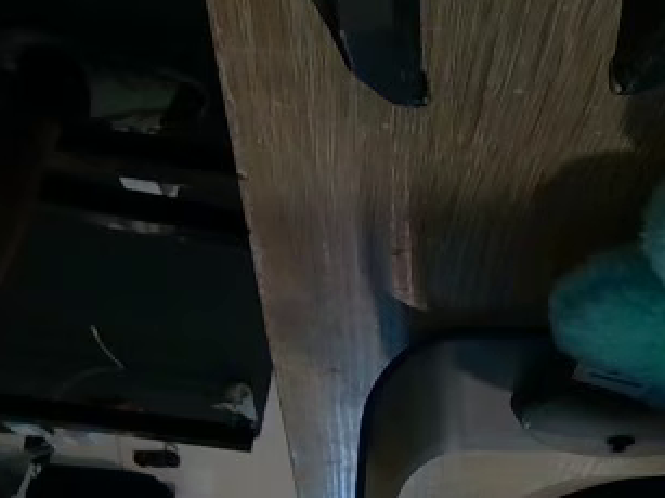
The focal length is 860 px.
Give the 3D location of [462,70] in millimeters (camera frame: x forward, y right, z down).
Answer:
(159, 24, -34)

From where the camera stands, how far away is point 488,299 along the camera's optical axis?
224 millimetres

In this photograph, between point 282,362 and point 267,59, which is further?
point 282,362

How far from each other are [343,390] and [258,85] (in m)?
0.135

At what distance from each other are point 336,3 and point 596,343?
10.5 cm

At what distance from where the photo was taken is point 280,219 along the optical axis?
20.6cm

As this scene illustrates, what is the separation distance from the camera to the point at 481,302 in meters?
0.225

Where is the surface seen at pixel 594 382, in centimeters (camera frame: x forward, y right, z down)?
(18.1, 5.6, 2.8)

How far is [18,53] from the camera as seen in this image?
1113mm

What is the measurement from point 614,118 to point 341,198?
2.53 inches

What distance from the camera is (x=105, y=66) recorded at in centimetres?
112.3

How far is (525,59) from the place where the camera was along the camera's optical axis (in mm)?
155

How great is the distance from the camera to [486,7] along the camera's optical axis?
5.73 inches

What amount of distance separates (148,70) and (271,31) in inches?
40.41

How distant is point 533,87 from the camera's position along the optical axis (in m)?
0.160

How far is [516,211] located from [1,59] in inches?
41.50

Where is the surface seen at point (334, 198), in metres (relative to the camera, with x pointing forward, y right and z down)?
(0.197, 0.001, -0.012)

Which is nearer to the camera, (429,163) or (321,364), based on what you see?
(429,163)

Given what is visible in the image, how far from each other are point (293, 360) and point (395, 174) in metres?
0.097

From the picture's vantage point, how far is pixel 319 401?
289 millimetres
